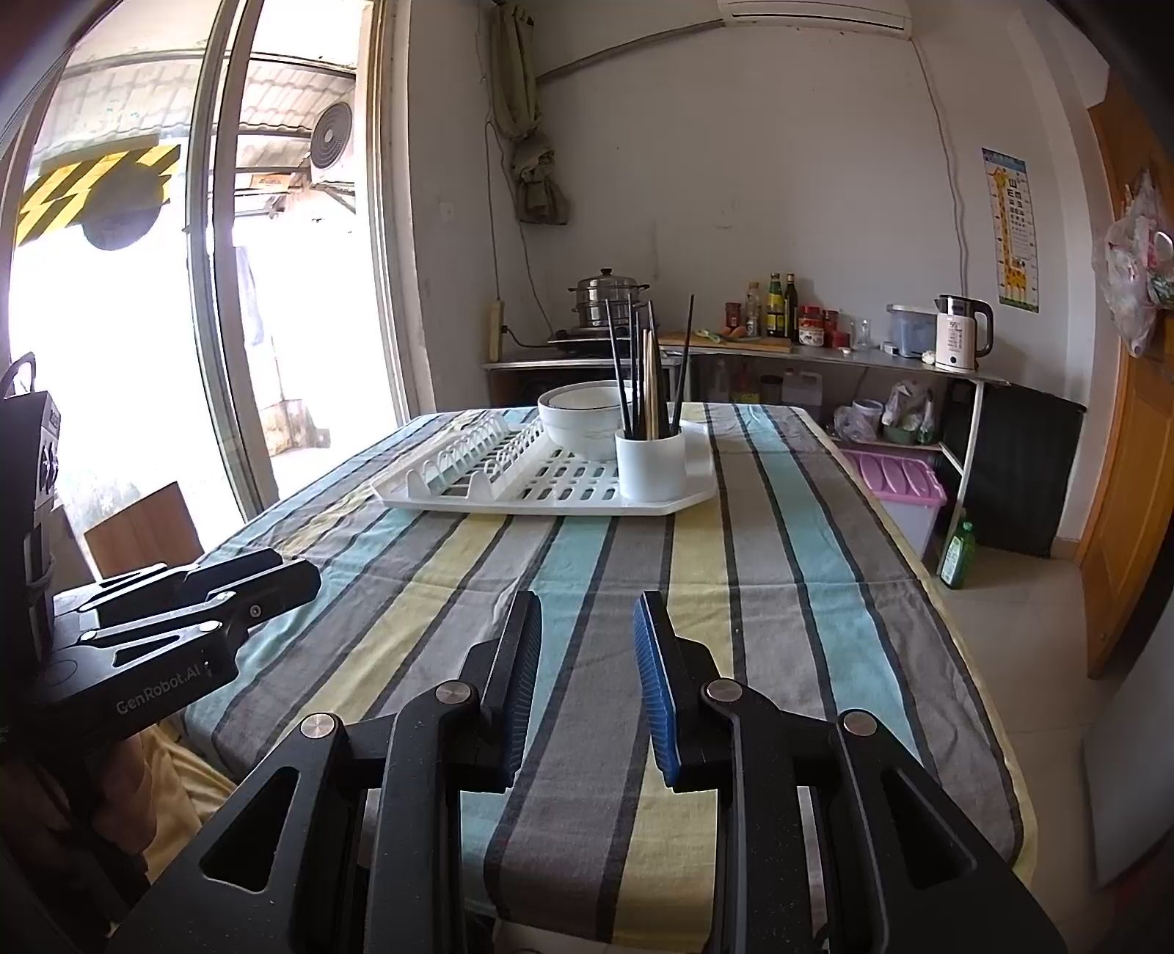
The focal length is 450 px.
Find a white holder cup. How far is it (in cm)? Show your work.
Position in the image: (650, 465)
Edge pixels: (618, 467), (684, 467)
Size in pixels = 684 - 618 = 66 px
Real size ≈ 6.3 cm
Depth = focal length × real size / size in pixels = 450 × 6.3 / 66 = 43.0 cm
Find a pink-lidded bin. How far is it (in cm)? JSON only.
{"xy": [907, 485], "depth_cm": 121.4}
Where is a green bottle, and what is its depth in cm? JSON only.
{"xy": [960, 551], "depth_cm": 111.1}
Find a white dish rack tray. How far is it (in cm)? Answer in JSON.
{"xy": [442, 481], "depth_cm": 50.7}
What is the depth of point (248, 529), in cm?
46.1
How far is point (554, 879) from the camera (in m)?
0.136
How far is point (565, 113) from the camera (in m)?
1.469
